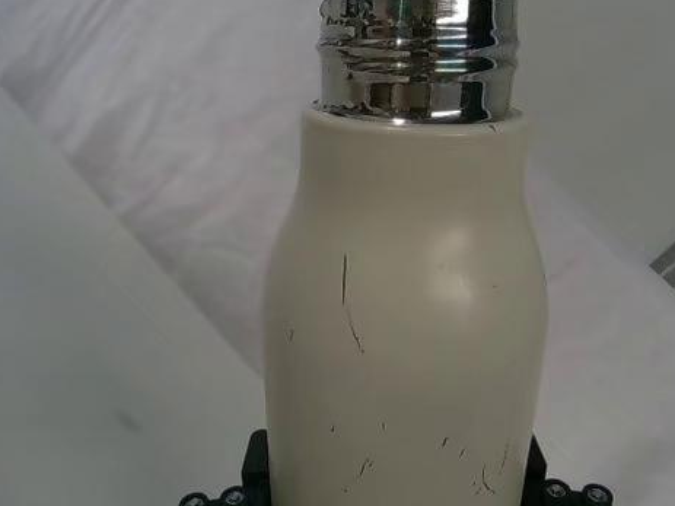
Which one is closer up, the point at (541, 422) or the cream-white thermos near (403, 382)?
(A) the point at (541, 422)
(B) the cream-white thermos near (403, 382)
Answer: (B)
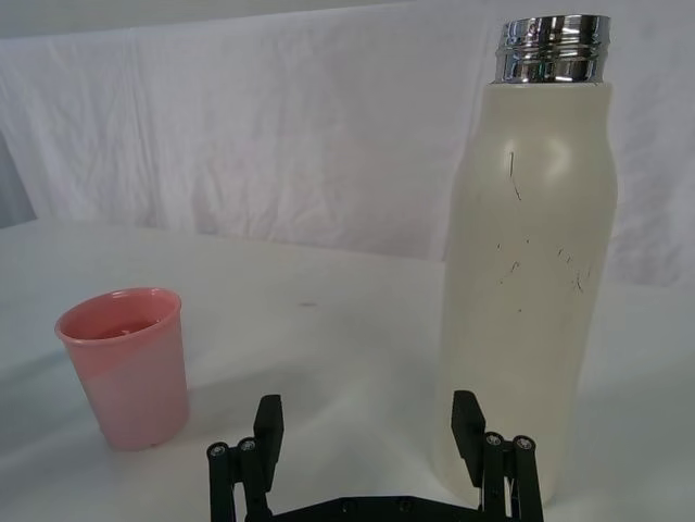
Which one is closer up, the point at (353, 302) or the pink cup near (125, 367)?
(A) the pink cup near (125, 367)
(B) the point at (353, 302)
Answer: (A)
